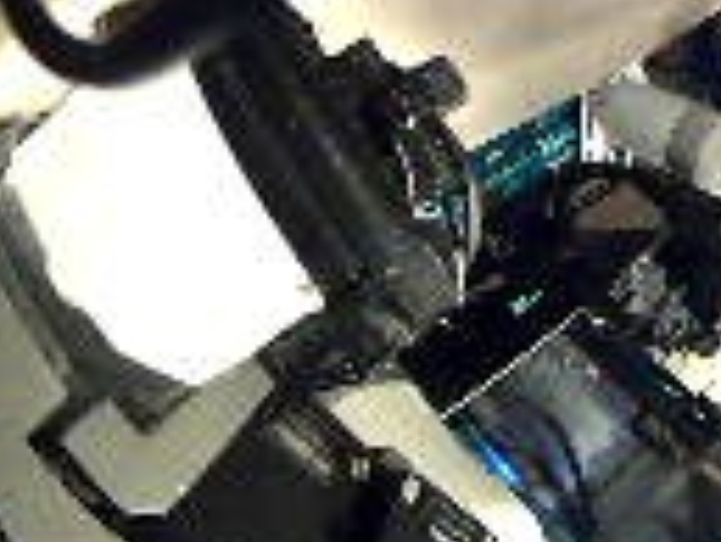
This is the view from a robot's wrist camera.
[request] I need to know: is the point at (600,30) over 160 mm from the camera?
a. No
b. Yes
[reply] b.
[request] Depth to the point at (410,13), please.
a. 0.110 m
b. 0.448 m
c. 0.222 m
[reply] c.
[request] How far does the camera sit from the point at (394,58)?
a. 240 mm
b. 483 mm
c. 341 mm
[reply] a.
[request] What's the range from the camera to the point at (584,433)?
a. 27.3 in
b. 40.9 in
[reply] a.
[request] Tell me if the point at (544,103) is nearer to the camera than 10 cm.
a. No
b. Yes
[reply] a.
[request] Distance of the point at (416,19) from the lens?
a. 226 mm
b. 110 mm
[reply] a.
